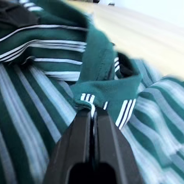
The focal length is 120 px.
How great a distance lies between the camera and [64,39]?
5.20 inches

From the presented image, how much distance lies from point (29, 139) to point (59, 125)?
0.082 ft

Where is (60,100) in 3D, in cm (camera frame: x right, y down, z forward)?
(-3.3, 0.9, 12.0)

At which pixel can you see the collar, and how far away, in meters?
[103, 92], 0.103 meters

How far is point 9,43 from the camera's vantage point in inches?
5.17

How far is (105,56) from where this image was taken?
0.374 feet

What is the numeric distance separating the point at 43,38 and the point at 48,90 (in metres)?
0.056

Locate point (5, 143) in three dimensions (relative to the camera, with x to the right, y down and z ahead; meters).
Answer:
(-0.068, 0.040, 0.090)

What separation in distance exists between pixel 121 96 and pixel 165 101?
58 mm

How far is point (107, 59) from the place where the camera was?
114 mm

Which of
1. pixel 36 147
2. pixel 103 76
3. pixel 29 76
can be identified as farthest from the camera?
pixel 29 76

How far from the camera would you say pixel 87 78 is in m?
0.118

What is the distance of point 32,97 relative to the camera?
0.124m

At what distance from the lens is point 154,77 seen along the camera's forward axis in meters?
0.170

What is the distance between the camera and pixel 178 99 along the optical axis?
0.407ft

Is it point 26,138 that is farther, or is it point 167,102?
point 167,102

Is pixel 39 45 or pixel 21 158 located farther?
pixel 39 45
